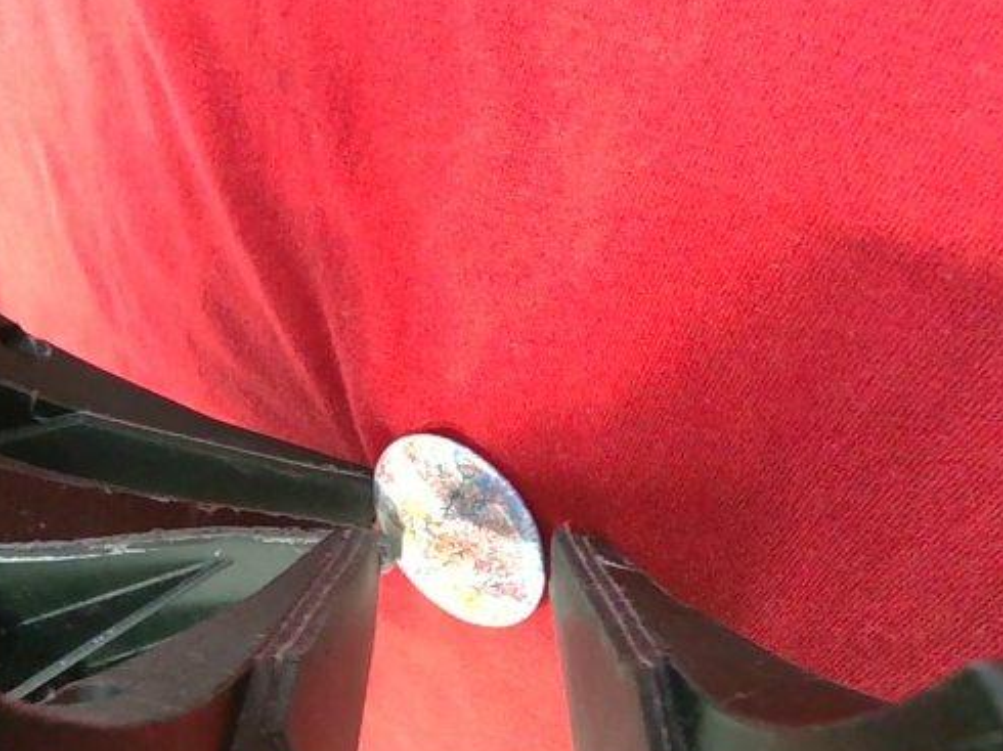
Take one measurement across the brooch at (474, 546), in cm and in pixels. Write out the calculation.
True span ≈ 4.4 cm
Opposite edges: (382, 455), (536, 608)
Apparent span = √((536 − 382)² + (608 − 455)²) = 217 px
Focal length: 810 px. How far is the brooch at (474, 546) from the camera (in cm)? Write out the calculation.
Depth = focal length × true span / apparent span = 810 × 4.4 / 217 = 16.4 cm
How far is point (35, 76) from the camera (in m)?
0.202
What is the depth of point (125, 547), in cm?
13.6
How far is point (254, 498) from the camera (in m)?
0.168
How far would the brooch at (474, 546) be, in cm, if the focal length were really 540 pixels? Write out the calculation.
Depth = focal length × true span / apparent span = 540 × 4.4 / 217 = 10.9 cm
